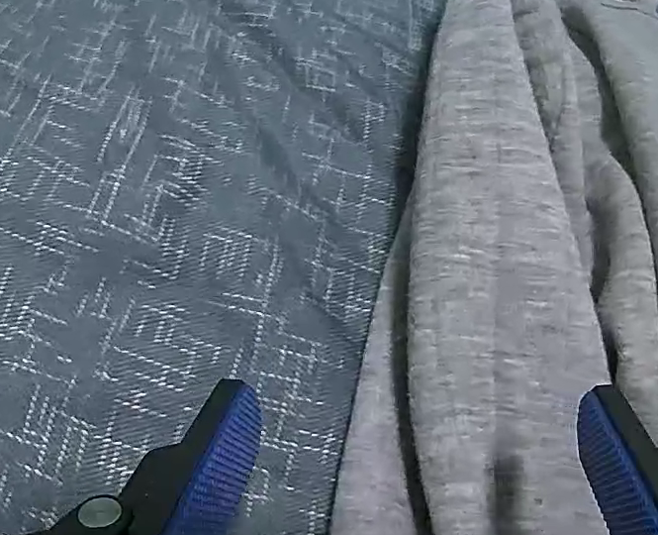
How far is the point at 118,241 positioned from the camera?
0.521ft

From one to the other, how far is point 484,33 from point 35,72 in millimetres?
152

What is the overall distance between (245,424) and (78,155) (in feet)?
0.33

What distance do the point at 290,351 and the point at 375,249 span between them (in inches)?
1.75

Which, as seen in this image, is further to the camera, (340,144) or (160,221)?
(340,144)

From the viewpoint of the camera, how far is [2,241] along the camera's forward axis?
146 mm

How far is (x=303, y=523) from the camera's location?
0.471 feet

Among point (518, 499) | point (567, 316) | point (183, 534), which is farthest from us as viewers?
point (567, 316)

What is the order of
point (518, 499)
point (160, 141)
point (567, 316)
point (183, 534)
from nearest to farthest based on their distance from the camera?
point (183, 534) → point (518, 499) → point (567, 316) → point (160, 141)

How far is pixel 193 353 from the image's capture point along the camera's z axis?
0.15 meters

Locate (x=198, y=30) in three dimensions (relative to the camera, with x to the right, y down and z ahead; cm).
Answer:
(-5.0, -8.5, 20.8)

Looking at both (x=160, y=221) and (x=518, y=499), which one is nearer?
(x=518, y=499)

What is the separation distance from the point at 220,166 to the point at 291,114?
3.6cm

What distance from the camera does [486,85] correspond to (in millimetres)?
184

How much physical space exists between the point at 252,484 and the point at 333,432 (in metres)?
0.03

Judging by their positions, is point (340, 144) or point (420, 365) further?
point (340, 144)

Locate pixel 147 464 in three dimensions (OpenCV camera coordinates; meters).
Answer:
(-0.028, 0.030, 0.088)

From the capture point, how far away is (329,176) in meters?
0.20

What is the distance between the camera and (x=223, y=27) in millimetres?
213

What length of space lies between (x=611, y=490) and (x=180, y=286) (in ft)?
0.38

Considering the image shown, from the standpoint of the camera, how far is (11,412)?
130 mm

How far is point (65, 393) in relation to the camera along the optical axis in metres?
0.14

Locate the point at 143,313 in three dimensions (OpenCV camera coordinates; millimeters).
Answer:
(-48, 12, 154)
